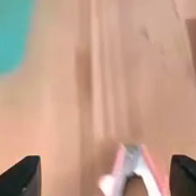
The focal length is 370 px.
By my estimate, the surface at (74,49) is 35 centimeters from the camera.
By my estimate, the pink-and-silver stapler remover at (150,184) is 26 centimeters from the camera.
By my estimate, the surface at (68,51) is 35 centimeters from the camera.
By my estimate, the surface at (92,150) is 30 centimeters from the camera.
By my estimate, the surface at (82,18) is 37 centimeters from the camera.
By my estimate, the surface at (68,187) is 28 centimeters from the camera.
The vector from the surface at (65,99) to the pink-and-silver stapler remover at (150,184) has a length of 11 centimeters.
